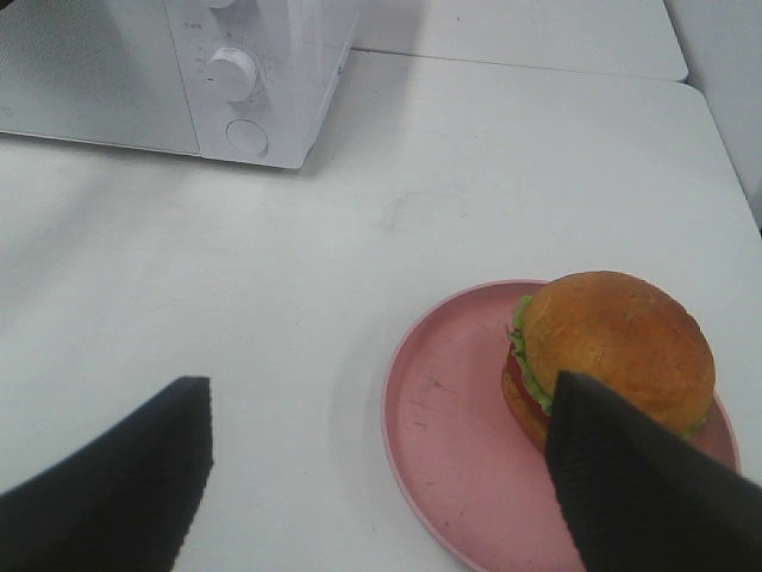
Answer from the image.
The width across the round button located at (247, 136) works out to 1.4 inches.
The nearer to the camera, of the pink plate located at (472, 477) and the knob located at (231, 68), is the pink plate.
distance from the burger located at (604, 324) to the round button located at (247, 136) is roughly 13.1 inches
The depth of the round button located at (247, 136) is 20.1 inches.
